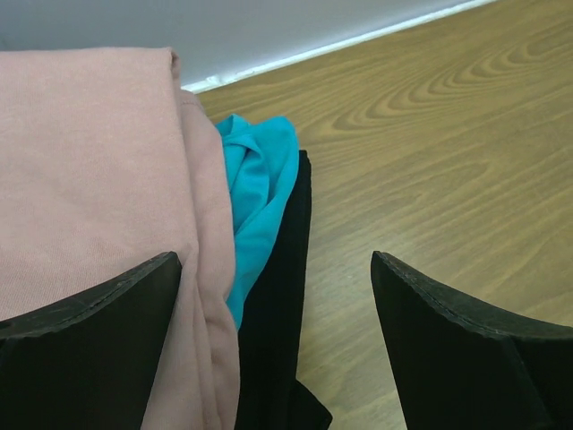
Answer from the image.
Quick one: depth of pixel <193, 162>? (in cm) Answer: 15.8
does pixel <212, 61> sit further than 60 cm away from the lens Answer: No
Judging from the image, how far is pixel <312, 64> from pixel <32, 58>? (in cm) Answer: 18.9
